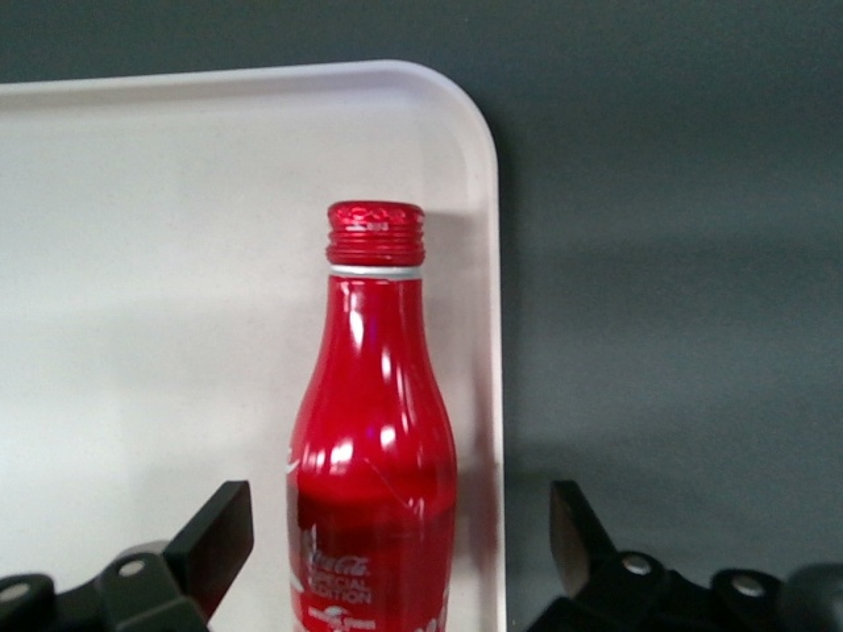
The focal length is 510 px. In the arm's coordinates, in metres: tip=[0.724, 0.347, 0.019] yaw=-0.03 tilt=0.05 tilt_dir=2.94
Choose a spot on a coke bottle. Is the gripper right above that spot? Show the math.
Coke bottle: pixel (373, 448)
Where the gripper would land: (395, 490)
Error right in the picture ≈ -0.005 m
Error up in the picture ≈ 0.019 m
Picture right, in the arm's axes = (cos(yaw), sin(yaw)) = (cos(-0.03), sin(-0.03)) = (1.000, -0.030)
Picture up, in the arm's axes = (-sin(yaw), cos(yaw)) = (0.030, 1.000)
Move = error right × picture right + error up × picture up = -0.005 × (1.000, -0.030) + 0.019 × (0.030, 1.000) = (-0.004, 0.019) m
Goal = tip + move = (0.724, 0.347) + (-0.004, 0.019) = (0.720, 0.366) m
Distance to move = √((-0.004)² + 0.019²) = 0.019 m
Lined up (within 0.02 m)? 0.019 < 0.02, so yes
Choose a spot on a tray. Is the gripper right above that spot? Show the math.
Tray: pixel (171, 277)
Where the gripper would land: (395, 490)
Error right in the picture ≈ -0.085 m
Error up in the picture ≈ 0.064 m
Picture right, in the arm's axes = (cos(yaw), sin(yaw)) = (cos(-0.03), sin(-0.03)) = (1.000, -0.030)
Picture up, in the arm's axes = (-sin(yaw), cos(yaw)) = (0.030, 1.000)
Move = error right × picture right + error up × picture up = -0.085 × (1.000, -0.030) + 0.064 × (0.030, 1.000) = (-0.083, 0.067) m
Goal = tip + move = (0.724, 0.347) + (-0.083, 0.067) = (0.641, 0.414) m
Distance to move = √((-0.083)² + 0.067²) = 0.107 m
Lined up (within 0.02 m)? 0.107 ≥ 0.02, so no
